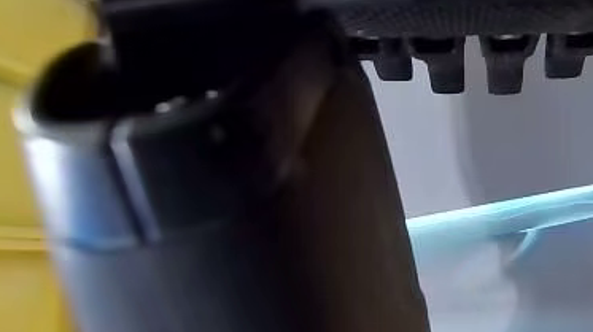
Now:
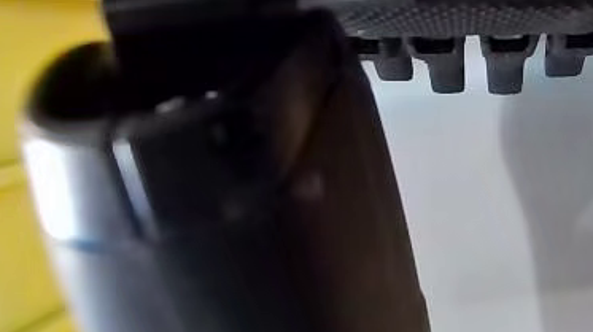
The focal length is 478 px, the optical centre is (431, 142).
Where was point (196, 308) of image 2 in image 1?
on the gripper
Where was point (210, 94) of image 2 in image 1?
on the gripper
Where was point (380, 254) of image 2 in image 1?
on the gripper
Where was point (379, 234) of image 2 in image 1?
on the gripper
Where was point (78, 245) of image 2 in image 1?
on the gripper
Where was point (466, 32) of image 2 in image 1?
on the gripper
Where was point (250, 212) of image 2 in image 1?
on the gripper
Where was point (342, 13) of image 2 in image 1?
on the gripper
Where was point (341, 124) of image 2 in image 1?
on the gripper
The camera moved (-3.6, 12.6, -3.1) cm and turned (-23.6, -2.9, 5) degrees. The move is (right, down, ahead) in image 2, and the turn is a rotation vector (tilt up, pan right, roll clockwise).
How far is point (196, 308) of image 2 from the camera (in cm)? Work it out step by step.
Same point in image 1: it moves with the camera, so can't triangulate
Depth ≈ 4.9 cm
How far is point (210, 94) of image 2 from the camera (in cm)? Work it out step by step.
Same point in image 1: it moves with the camera, so can't triangulate
Depth ≈ 4.7 cm
